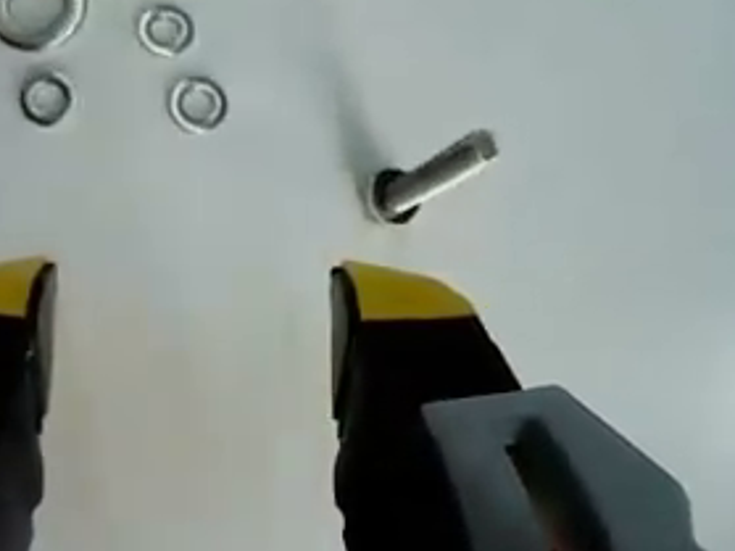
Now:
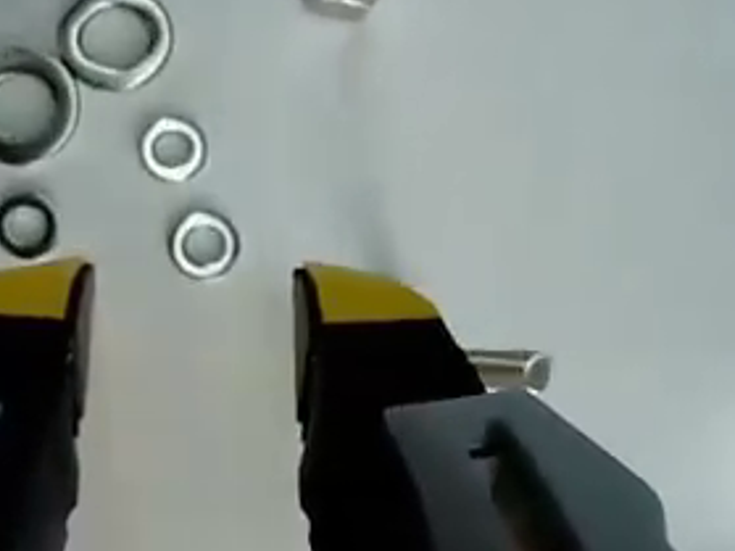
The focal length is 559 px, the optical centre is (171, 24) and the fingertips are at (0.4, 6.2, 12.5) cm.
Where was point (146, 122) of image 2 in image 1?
[141, 12]
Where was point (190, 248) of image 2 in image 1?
[185, 106]
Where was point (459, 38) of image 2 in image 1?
out of view
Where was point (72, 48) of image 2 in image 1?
out of view
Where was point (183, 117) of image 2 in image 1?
[171, 7]
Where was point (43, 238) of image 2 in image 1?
[61, 107]
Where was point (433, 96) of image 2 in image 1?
out of view
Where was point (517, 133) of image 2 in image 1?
[457, 16]
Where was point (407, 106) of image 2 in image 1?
out of view
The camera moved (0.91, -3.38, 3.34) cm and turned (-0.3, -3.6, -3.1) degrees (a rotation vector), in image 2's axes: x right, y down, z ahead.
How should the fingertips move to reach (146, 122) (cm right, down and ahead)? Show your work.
Match in image 1: (141, 12)
Lens distortion: small
With the camera's turn undone = (141, 12) rotated by (0.3, 3.6, 3.1) degrees = (177, 8)
Parallax in y = 8 - 122 = -114 px
Pixels from centre = 8 - 24 = -16 px
Depth = (focal length * move down - pixels from centre * move ahead) / parallax = (559 * (-3.38) - (-16) * 3.34) / (-114) = (-1889.42 - (-53.44)) / (-114) = -1835.98 / (-114) = 16.1 cm
Right of the camera = (x - centre x) * depth / focal length = (146 - 171) * 16.1 / 559 = -0.7 cm
Down from the camera = (y - centre y) * depth / focal length = (122 - 24) * 16.1 / 559 = 2.8 cm
Offset = (right, down, depth) - fingertips = (-0.7, 2.8, 16.1) - (0.4, 6.2, 12.5) = (-1.1, -3.4, 3.6) cm
Between the fingers? no
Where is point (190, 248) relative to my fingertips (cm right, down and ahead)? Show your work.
Match in image 1: (185, 106)
Lens distortion: too large to triangulate
Depth ≈ 14.1 cm
Right of the camera ≈ 0.5 cm
Down from the camera ≈ 6.0 cm
Offset = (right, down, depth) - fingertips = (0.5, 6.0, 14.1) - (0.4, 6.2, 12.5) = (0.1, -0.2, 1.6) cm
Between the fingers? no
